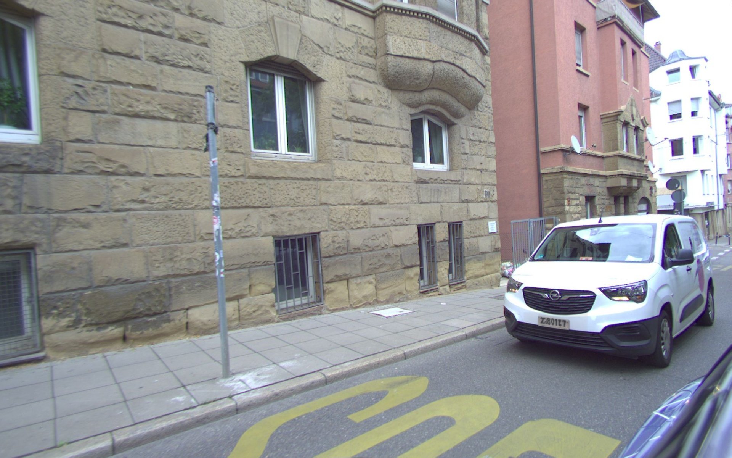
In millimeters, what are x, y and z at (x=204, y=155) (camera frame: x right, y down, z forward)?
(-2356, -993, 5694)

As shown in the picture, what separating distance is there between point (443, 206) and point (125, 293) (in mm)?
6902

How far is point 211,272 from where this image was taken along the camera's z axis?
5710 millimetres

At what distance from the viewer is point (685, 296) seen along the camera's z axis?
16.0ft

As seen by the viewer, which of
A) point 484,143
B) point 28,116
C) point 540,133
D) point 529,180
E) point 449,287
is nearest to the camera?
point 28,116

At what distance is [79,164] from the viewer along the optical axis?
15.4 feet

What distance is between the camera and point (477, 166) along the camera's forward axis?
10416mm

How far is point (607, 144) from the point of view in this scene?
677 inches

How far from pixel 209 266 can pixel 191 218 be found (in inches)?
28.5

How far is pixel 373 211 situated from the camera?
784cm

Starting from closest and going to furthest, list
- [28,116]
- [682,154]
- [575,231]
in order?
[28,116] < [575,231] < [682,154]

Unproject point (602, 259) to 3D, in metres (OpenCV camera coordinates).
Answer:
(3.08, 0.43, 4.83)

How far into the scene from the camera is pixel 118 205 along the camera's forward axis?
16.2ft

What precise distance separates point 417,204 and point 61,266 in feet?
21.4

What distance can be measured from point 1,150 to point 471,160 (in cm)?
928

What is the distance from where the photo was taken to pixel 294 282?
713cm

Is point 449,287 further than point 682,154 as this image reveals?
No

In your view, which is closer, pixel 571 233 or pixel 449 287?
pixel 571 233

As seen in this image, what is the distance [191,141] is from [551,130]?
1353 cm

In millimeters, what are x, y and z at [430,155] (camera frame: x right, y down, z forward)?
(2069, -1979, 11327)

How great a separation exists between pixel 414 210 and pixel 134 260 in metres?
5.67

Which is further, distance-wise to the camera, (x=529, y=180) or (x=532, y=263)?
(x=529, y=180)

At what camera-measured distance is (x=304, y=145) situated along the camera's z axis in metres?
7.57
